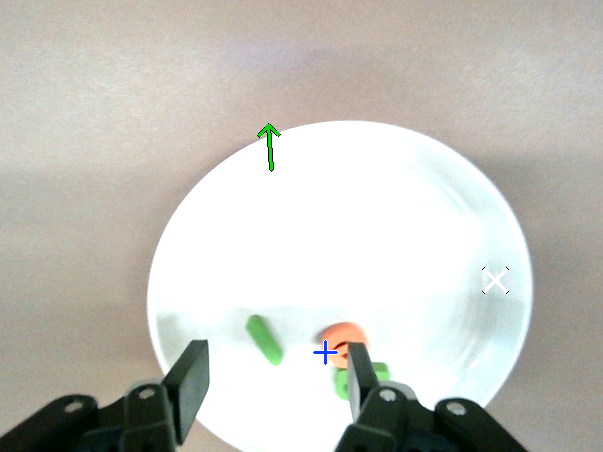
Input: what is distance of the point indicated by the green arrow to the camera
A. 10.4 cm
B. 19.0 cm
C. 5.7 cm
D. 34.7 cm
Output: B
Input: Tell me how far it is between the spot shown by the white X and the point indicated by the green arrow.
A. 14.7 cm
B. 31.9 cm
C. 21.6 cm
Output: A
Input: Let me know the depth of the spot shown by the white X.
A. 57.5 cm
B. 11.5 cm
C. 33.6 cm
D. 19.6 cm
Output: D
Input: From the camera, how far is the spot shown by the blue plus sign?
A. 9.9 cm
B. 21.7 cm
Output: B
